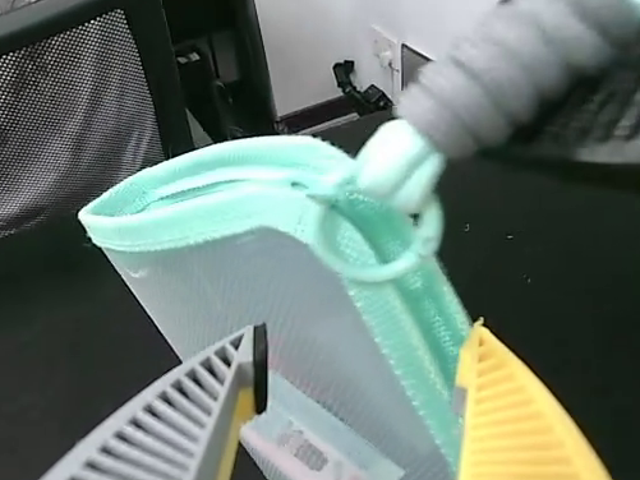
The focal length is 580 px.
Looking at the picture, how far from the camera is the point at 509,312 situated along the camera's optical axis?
0.382m

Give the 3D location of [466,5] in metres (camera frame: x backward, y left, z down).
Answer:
(-1.163, -0.290, -0.462)

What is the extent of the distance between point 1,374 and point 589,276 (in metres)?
0.460

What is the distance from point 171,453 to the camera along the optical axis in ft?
0.294

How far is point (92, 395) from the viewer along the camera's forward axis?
428 millimetres

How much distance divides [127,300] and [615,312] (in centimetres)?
37.9

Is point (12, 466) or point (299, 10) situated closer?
point (12, 466)

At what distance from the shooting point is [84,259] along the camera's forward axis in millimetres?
569

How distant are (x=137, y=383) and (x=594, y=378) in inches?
12.04

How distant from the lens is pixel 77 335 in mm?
487

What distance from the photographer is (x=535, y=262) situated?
0.409 metres

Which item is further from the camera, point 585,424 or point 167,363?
point 167,363

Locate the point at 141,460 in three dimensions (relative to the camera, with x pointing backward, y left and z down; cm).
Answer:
(-8.8, 2.8, 3.4)

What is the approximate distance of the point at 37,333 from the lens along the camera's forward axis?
50.3cm

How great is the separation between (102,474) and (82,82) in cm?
60.2

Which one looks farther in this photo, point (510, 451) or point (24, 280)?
point (24, 280)

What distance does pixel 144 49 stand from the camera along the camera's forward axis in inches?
24.56
